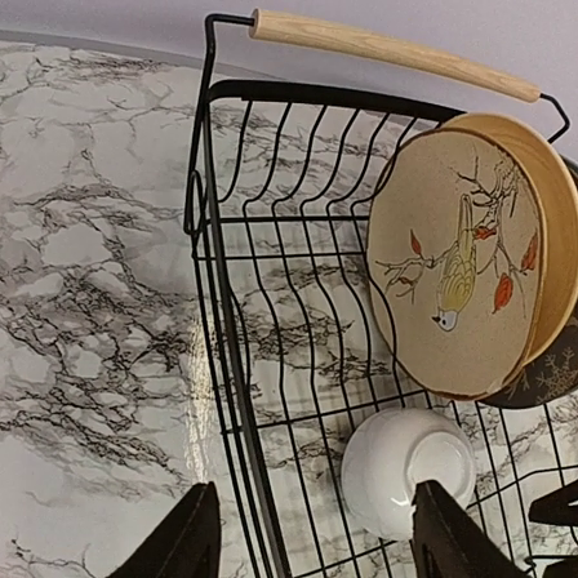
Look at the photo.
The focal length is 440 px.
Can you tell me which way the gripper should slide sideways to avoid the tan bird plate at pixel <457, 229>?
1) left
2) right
1
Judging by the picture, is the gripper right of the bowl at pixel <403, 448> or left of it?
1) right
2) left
2
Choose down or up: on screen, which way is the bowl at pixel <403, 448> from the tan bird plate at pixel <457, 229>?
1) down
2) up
1
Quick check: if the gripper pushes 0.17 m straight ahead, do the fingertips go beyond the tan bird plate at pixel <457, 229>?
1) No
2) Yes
1
